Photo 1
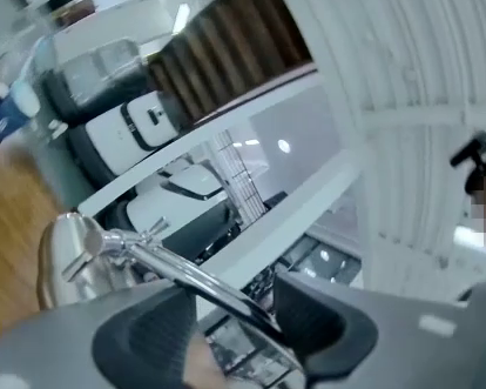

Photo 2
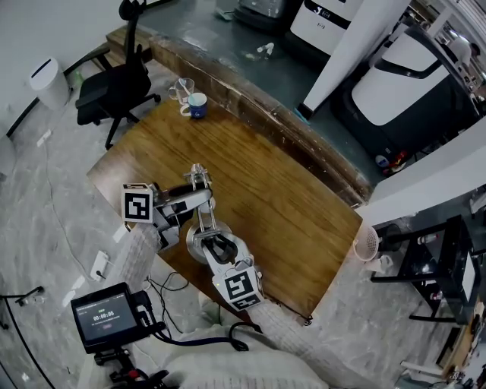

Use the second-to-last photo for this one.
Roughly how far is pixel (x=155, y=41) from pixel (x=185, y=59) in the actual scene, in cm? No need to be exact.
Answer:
approx. 92 cm
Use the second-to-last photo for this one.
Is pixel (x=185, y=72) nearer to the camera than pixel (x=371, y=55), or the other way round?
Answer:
pixel (x=371, y=55)
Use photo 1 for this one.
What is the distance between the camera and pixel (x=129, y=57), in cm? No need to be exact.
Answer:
approx. 130 cm
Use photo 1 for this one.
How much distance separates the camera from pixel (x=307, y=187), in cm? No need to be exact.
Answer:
approx. 142 cm
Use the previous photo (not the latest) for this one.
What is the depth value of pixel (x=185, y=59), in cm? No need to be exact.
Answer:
approx. 191 cm
